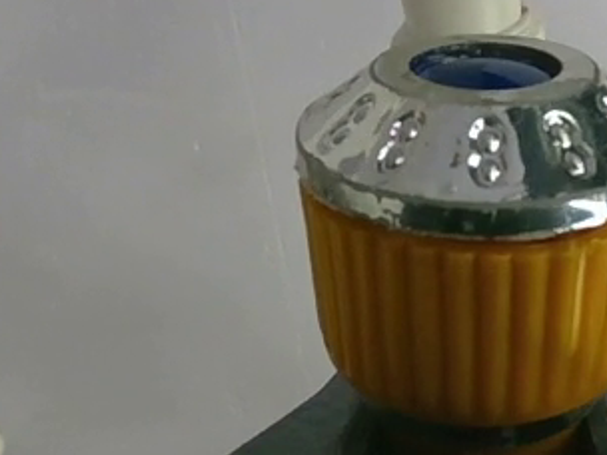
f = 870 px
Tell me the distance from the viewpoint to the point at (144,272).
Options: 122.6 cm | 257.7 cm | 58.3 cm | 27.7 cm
58.3 cm
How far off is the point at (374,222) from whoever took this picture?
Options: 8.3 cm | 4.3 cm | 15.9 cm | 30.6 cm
8.3 cm
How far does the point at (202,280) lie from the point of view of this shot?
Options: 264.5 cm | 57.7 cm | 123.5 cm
57.7 cm
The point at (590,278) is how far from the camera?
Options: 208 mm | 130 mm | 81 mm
81 mm
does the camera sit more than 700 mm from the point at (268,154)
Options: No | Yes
No
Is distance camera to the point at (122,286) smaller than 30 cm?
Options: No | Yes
No
